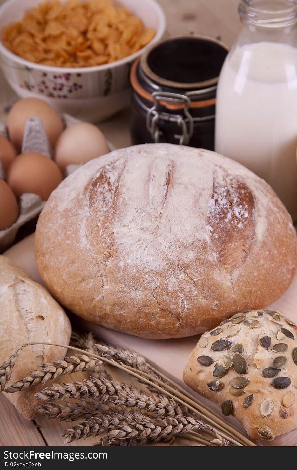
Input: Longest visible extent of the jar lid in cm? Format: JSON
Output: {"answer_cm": 7.9}
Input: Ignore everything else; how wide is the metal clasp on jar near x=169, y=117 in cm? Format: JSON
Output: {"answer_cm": 4.7}
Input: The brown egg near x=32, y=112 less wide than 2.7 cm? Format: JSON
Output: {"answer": false}
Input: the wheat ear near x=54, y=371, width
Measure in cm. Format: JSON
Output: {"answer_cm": 1.1}
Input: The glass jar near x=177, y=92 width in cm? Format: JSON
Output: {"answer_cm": 10.3}
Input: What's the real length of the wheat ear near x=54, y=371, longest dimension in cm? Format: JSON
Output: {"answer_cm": 6.5}
